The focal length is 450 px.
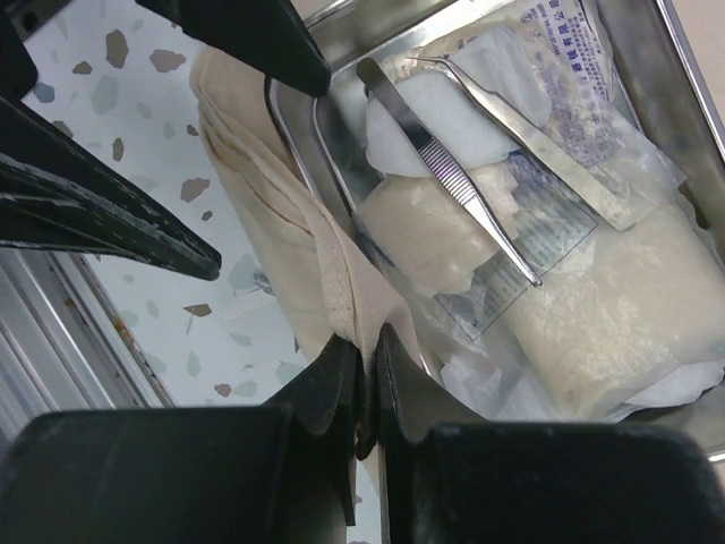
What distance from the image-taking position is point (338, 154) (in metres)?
0.24

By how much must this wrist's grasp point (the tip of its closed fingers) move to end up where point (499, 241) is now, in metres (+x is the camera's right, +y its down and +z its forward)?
(0.058, -0.034, 0.049)

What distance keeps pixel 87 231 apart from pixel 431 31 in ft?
0.60

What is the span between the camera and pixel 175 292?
0.27 metres

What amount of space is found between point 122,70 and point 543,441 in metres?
0.31

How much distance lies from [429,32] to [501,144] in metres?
0.07

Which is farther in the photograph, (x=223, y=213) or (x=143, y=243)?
(x=223, y=213)

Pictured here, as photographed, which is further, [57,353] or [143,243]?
[57,353]

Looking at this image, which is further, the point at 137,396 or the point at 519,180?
the point at 137,396

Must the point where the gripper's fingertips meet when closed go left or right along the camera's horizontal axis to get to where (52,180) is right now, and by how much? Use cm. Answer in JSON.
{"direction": "left", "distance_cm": 6.8}

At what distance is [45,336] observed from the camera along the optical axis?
0.964 feet

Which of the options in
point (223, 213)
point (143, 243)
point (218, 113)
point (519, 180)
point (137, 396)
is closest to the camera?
point (143, 243)

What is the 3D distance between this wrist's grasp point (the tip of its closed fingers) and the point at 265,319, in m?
0.13

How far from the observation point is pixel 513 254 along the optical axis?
197mm

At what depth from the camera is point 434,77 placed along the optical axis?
20.1 centimetres

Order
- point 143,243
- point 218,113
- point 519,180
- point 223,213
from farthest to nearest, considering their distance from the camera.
point 223,213, point 519,180, point 218,113, point 143,243

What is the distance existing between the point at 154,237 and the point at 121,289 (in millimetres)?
199

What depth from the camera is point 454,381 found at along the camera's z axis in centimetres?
21.7

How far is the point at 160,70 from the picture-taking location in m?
0.26

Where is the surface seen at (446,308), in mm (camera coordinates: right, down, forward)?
(37, 15, 220)

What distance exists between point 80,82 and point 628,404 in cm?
34.4

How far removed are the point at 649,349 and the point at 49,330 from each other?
0.35 meters

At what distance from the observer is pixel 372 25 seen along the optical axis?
227 millimetres

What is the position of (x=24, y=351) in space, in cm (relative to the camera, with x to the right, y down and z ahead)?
(-23.7, 5.0, 30.0)

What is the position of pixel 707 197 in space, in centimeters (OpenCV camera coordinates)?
(13.9, -3.4, 18.2)

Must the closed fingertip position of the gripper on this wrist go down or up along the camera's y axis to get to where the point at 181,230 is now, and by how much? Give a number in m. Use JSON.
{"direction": "up", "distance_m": 0.030}

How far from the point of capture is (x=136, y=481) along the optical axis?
0.03 m
